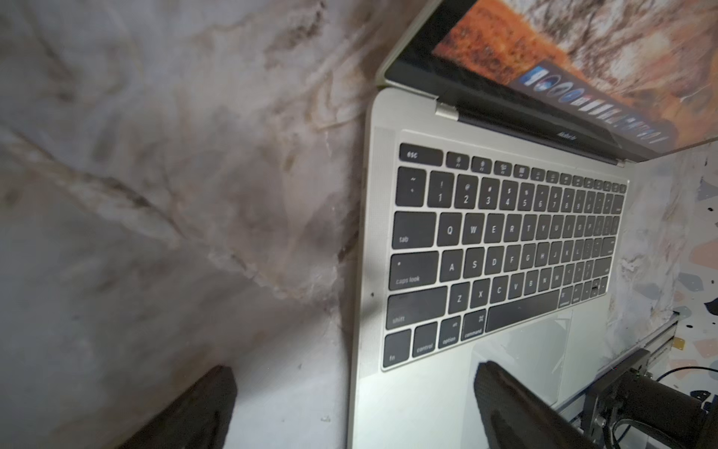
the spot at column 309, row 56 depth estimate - 9.3 centimetres
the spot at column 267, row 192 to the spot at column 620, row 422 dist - 48.6 centimetres
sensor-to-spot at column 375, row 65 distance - 10.6 centimetres
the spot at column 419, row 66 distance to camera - 9.3 centimetres
